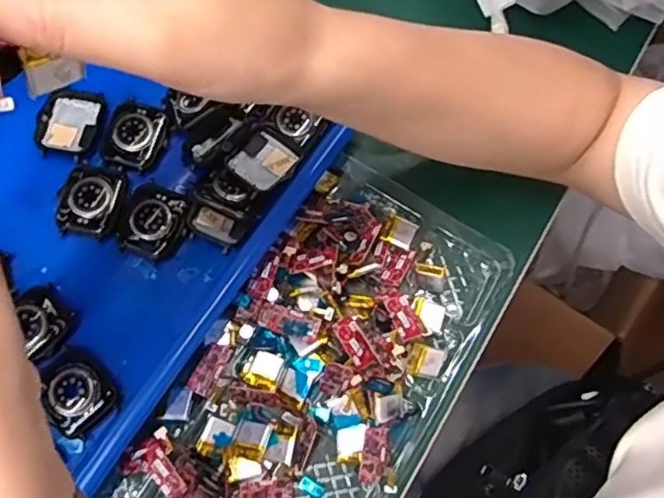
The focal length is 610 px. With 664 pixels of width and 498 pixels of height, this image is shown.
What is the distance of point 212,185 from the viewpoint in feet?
1.159

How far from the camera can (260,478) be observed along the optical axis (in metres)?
0.327

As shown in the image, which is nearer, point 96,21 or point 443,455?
point 96,21

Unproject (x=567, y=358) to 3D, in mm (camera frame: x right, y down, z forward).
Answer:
(295, 137, 761)

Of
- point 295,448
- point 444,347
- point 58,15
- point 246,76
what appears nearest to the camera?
point 58,15

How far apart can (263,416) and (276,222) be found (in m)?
0.119

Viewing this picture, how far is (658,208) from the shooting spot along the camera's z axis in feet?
0.982

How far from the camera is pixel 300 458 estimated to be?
0.334 m

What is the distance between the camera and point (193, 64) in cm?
18.3

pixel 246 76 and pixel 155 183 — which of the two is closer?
pixel 246 76

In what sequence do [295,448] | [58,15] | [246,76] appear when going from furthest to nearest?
[295,448]
[246,76]
[58,15]

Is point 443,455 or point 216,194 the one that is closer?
point 216,194

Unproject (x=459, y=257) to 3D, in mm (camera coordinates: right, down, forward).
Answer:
(80, 6, 382)

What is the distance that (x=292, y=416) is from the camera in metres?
0.342

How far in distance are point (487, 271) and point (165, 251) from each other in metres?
0.196

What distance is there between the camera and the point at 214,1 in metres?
0.181

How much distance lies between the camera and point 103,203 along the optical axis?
359mm

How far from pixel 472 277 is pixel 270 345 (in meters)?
0.131

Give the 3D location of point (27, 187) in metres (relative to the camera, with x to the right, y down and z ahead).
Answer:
(-0.189, -0.038, 0.378)

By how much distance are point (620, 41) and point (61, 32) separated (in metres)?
0.397

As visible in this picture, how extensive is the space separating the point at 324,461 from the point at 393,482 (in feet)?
0.133

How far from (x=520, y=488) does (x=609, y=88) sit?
0.846 ft

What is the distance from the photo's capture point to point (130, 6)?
0.566 ft
